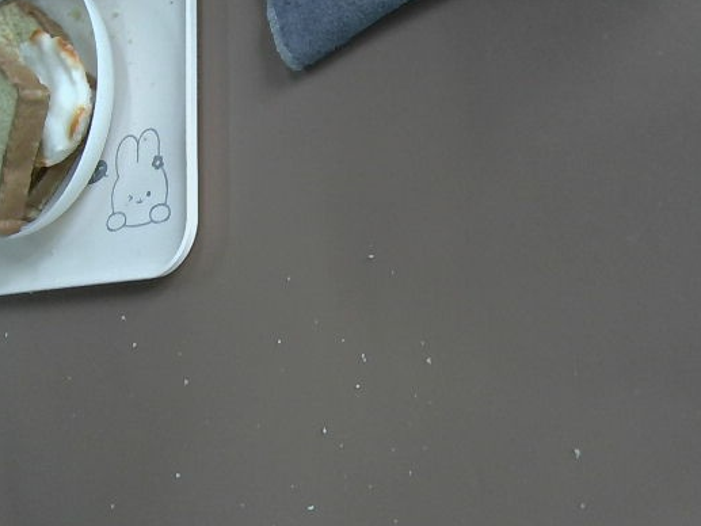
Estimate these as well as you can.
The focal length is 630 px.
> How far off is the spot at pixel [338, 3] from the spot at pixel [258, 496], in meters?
0.268 meters.
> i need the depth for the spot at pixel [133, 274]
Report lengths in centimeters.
39.8 centimeters.
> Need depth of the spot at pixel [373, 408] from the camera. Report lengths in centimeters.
31.3 centimeters.
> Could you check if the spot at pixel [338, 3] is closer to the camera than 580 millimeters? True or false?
True.
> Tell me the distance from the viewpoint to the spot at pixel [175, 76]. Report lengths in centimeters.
40.4 centimeters.
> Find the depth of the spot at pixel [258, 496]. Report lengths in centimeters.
34.6 centimeters.
